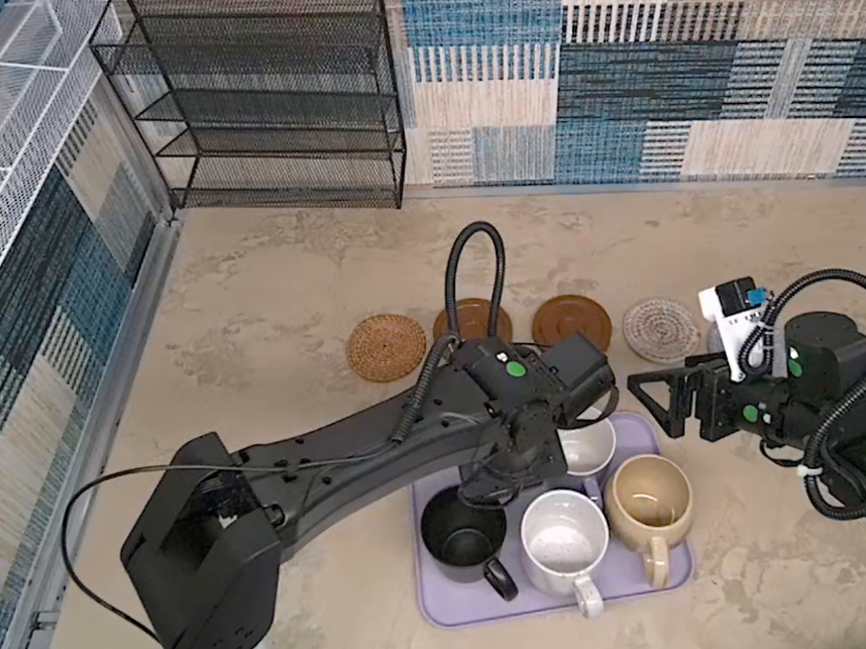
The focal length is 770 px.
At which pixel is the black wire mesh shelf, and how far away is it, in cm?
(237, 88), 111.1 cm
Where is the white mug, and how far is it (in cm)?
(564, 534), 86.6 cm
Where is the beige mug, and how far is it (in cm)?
(649, 497), 89.3 cm
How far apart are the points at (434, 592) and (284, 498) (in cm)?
43.6
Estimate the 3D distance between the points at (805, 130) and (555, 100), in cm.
39.7
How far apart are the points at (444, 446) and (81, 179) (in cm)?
76.9
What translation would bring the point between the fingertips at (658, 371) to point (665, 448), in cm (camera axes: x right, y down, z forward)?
3.6, 11.3, 13.8
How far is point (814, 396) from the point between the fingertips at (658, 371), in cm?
19.4
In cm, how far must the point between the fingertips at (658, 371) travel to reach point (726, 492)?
21.9
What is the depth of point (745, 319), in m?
0.710
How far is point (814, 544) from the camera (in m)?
0.875
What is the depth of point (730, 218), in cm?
118.8
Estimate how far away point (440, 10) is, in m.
1.020
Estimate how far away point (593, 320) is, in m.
1.053
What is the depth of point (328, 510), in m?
0.484
